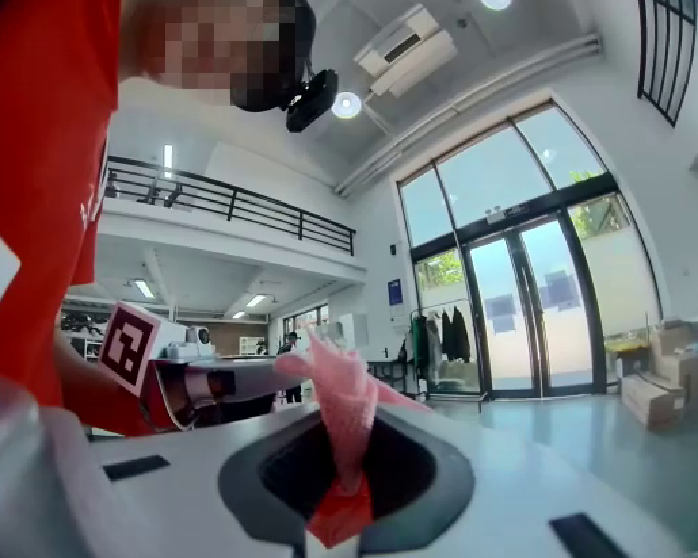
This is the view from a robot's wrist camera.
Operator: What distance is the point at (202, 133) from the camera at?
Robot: 3.19 m
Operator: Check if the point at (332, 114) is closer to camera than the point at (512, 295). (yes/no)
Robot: no
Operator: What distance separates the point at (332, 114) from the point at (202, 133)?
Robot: 2.68 m
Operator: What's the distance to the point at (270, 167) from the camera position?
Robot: 3.85 m
